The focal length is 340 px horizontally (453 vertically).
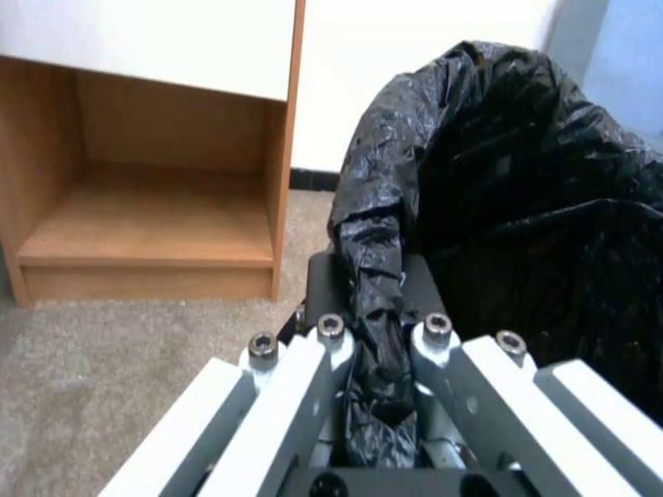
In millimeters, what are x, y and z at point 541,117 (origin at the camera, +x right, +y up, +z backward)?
(105, 48, -166)

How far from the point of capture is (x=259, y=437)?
0.215 ft

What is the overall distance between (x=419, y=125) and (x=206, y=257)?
19.12 inches

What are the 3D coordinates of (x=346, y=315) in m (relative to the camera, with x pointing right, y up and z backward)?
(0.005, -0.015, -0.100)

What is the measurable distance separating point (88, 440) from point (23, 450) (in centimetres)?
5.9

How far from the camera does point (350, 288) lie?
0.10 metres

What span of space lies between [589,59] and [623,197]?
0.91 metres

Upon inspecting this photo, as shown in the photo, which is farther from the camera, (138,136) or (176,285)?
(138,136)

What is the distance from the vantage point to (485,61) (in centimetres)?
14.2

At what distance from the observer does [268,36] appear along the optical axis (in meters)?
0.44

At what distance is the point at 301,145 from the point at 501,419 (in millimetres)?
884

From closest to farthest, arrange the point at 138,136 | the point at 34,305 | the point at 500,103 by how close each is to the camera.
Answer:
1. the point at 500,103
2. the point at 34,305
3. the point at 138,136

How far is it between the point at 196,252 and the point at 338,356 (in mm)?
511

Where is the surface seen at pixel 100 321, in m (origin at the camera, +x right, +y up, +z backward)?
(-0.348, -0.085, -0.505)

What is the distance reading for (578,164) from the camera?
17.9 centimetres

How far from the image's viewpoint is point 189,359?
1.614 feet

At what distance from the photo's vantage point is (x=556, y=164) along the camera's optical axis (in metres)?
0.18

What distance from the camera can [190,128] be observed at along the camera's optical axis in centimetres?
74.3

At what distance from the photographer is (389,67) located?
0.88m

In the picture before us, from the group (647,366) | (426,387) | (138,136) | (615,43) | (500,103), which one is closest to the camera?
(426,387)

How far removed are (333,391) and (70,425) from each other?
1.481 ft

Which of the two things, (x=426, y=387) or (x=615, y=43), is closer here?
(x=426, y=387)

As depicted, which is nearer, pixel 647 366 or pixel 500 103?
pixel 500 103
